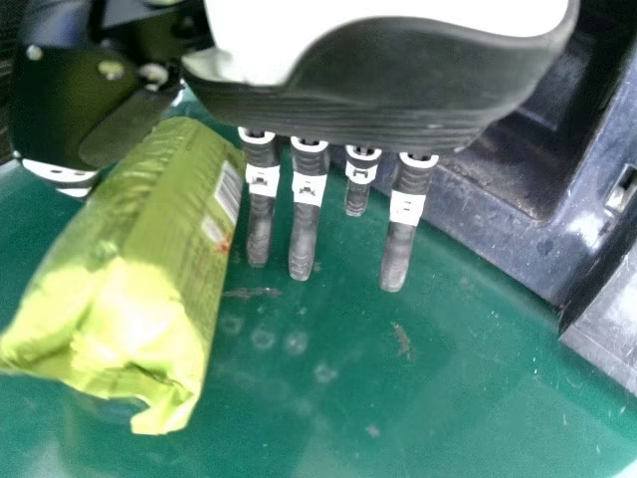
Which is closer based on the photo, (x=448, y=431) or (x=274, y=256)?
(x=448, y=431)

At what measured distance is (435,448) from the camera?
124 mm

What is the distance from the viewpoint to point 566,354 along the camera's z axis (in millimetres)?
188

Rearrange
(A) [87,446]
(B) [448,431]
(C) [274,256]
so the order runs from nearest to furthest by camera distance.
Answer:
(A) [87,446] → (B) [448,431] → (C) [274,256]

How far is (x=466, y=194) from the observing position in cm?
22.1

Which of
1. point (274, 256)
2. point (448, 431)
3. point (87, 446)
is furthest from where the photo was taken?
point (274, 256)

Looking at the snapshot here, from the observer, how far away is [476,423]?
138 millimetres

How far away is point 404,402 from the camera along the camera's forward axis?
137 mm

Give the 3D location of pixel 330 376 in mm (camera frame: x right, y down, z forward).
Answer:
(-6, 55, 138)

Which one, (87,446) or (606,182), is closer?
(87,446)

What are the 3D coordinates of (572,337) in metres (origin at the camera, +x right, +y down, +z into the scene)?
(0.119, 0.055, 0.171)

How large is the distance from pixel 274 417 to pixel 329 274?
0.082 meters

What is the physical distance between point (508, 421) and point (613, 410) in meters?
0.082

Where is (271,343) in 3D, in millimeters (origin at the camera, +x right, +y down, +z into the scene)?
(-30, 43, 142)

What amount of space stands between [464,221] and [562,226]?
6.1cm

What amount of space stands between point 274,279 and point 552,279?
0.162 metres

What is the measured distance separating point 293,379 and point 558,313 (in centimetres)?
16.6

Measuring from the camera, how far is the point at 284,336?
14.7cm

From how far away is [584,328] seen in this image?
16.6cm

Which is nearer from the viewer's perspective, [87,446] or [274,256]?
[87,446]

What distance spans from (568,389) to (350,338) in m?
0.123

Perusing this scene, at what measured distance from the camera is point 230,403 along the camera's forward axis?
0.116 metres

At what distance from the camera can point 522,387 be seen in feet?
0.527
